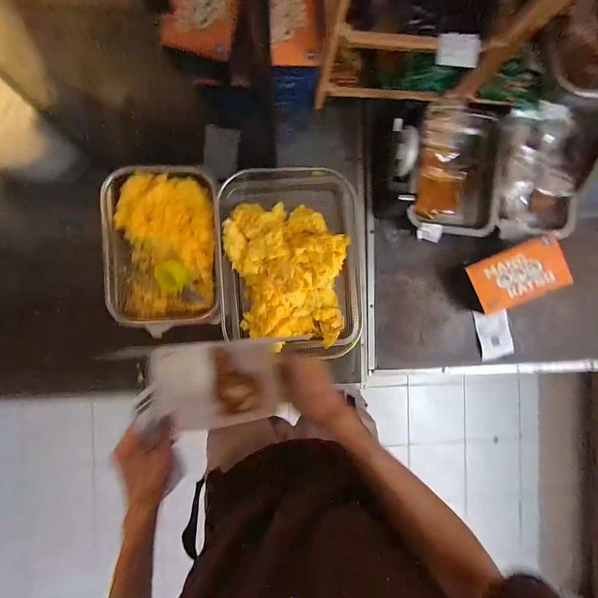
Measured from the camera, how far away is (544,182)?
655 mm

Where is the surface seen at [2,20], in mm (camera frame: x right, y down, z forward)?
(-364, -342, 368)

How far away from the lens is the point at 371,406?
61.57 inches

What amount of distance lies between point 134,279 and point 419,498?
617 millimetres

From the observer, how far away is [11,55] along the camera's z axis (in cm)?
37.5

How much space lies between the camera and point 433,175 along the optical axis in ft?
2.14

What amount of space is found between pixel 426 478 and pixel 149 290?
1.66 meters

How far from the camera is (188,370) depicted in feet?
1.57

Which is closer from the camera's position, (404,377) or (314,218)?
(314,218)

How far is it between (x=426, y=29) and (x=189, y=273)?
57.8 centimetres

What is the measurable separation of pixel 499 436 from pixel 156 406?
5.963ft

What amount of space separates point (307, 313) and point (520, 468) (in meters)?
1.74

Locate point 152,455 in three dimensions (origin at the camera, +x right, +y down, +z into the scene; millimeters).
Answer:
(-203, 217, 414)

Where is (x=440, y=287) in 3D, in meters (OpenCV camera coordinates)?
(0.320, -0.025, 0.677)

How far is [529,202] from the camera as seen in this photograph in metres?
0.68

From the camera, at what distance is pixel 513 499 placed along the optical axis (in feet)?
5.20

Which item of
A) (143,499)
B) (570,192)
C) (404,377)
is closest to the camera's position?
(143,499)

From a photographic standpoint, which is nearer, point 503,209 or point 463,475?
point 503,209

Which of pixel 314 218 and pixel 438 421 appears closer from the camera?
pixel 314 218

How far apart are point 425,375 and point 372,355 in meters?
1.04

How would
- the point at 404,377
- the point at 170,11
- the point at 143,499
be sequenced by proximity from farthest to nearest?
the point at 404,377 → the point at 170,11 → the point at 143,499

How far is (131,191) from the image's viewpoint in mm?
573

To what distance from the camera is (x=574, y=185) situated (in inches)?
25.12
